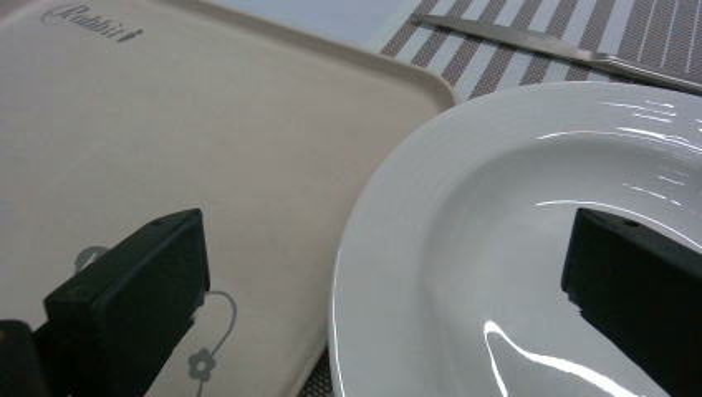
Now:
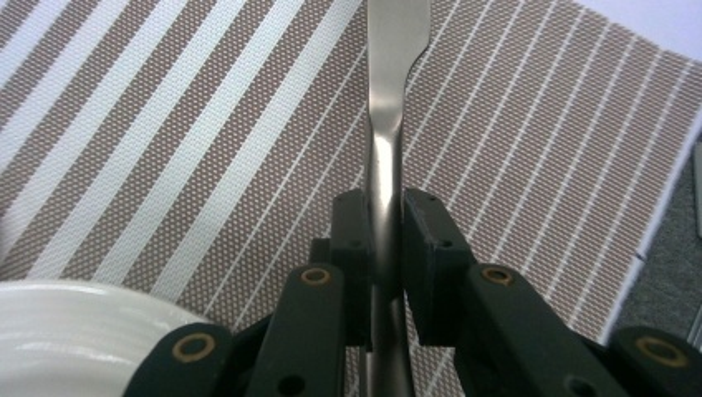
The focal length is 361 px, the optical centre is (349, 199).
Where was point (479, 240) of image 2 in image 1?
out of view
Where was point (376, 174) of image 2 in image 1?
out of view
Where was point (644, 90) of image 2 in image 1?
out of view
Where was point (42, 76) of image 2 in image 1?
[444, 41]
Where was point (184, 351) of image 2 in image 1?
on the gripper
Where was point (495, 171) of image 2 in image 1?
out of view
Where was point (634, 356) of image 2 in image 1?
on the gripper
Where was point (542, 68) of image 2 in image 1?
out of view
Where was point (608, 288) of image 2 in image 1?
out of view
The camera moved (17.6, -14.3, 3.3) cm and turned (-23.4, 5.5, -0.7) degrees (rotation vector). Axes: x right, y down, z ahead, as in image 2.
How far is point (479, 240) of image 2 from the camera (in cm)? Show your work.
In image 1: out of view, so can't triangulate
Estimated depth ≈ 14.6 cm
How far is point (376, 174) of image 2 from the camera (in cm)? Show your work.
In image 1: out of view, so can't triangulate
Estimated depth ≈ 10.8 cm
